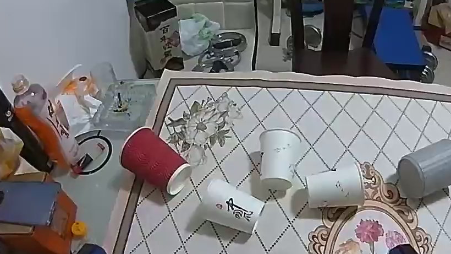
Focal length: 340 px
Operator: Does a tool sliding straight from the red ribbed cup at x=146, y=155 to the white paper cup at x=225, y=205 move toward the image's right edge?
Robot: yes
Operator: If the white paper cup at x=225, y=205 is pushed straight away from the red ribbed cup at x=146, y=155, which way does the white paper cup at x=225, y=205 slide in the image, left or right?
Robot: right
